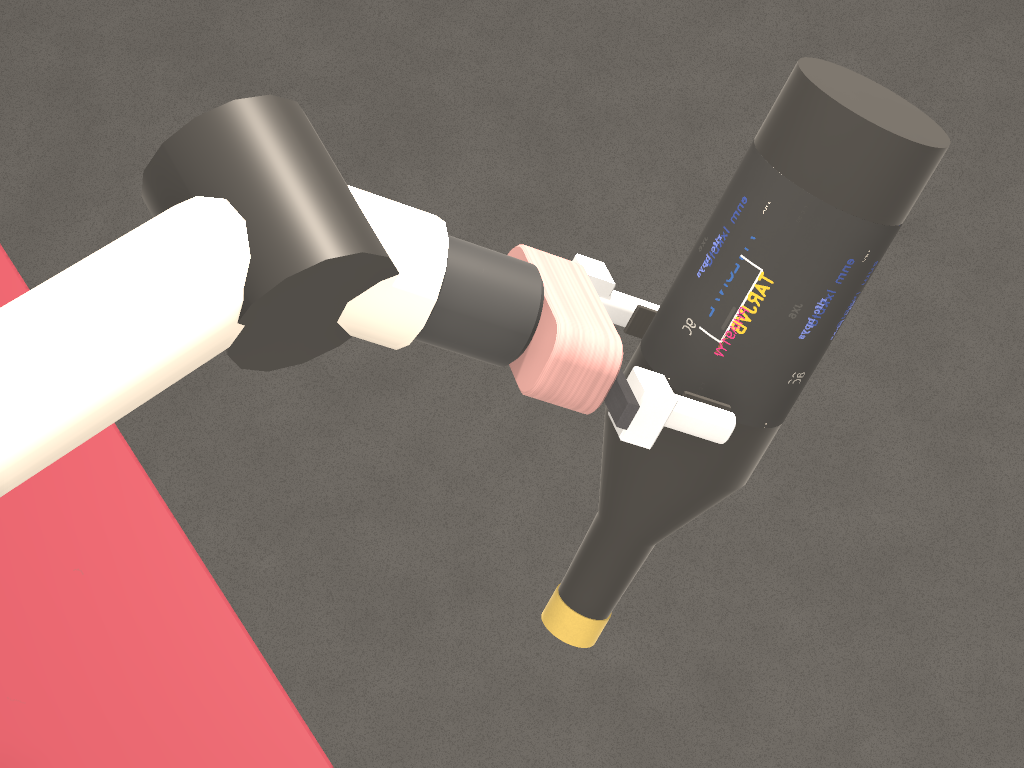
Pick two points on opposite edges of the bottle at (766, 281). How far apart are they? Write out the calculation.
Actual size ≈ 30.6 cm
Endpoints: (555, 636), (883, 86)
Apparent size = √((883 - 555)² + (636 - 86)²) = 640 px
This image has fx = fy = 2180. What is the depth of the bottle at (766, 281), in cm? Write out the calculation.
Distance = focal length × actual size / apparent size = 2180 × 30.6 / 640 = 104.2 cm
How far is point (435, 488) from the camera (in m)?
2.198
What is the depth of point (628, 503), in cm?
101.8
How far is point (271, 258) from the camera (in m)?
0.876
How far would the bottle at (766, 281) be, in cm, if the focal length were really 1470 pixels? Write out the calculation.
Distance = focal length × actual size / apparent size = 1470 × 30.6 / 640 = 70.3 cm
